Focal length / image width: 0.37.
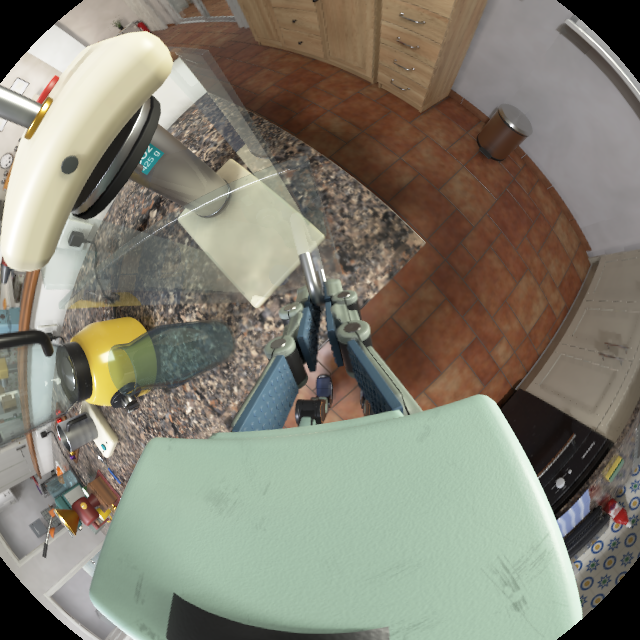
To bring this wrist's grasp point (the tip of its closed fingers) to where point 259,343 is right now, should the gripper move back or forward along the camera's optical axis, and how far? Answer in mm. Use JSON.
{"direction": "forward", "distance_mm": 197}

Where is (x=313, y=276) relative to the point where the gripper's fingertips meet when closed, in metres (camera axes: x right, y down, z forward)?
(-0.005, -0.018, -0.024)

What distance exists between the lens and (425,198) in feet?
3.76

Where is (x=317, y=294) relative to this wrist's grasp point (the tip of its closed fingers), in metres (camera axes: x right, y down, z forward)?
(-0.003, -0.007, -0.021)

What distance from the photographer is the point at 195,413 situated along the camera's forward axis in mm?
396

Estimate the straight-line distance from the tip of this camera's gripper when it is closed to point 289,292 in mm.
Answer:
194

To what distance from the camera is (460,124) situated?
41.42 inches

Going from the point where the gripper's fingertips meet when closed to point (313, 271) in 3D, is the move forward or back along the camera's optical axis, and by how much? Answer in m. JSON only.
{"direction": "back", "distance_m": 0.024}

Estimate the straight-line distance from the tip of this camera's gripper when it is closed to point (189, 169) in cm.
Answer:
24.7

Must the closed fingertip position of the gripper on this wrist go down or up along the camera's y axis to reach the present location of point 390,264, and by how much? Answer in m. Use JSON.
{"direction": "up", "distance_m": 0.072}

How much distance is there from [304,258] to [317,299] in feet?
0.09

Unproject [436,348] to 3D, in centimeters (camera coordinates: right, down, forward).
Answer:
(64.0, 15.6, 120.5)

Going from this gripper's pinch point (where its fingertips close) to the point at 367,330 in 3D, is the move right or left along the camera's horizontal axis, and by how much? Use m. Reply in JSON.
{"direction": "right", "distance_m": 0.020}

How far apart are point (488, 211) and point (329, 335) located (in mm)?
1560

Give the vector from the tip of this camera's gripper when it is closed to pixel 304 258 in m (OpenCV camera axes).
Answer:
(-0.011, -0.029, -0.025)

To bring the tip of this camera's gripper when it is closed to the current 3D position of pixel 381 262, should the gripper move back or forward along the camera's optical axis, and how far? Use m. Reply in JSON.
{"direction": "forward", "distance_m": 0.165}

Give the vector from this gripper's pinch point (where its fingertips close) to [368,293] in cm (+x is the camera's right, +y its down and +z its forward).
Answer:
(6.9, -2.9, 17.1)

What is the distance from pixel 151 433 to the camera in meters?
0.42

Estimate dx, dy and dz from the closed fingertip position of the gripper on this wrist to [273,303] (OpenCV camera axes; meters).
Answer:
(-0.072, -0.016, 0.190)
